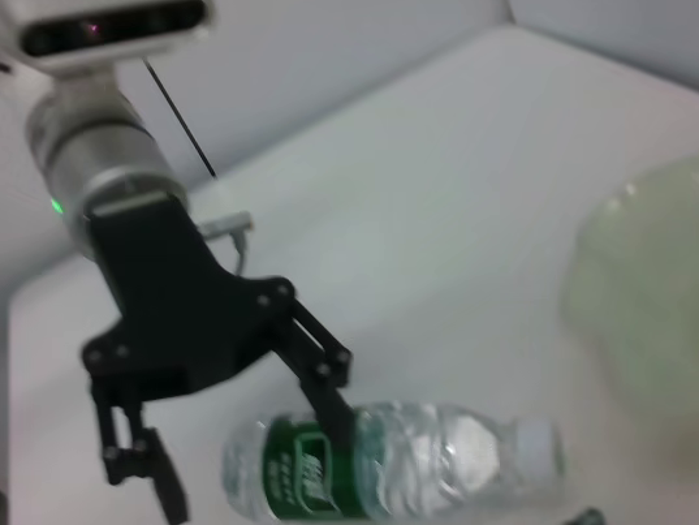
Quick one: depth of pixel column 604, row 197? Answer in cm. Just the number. 56.5
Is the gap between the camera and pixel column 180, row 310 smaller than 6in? No.
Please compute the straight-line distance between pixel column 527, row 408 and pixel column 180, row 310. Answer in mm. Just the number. 222
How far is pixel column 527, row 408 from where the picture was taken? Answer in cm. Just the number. 44.7
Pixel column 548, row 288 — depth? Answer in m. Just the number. 0.515
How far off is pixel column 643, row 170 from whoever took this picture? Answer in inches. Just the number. 22.5
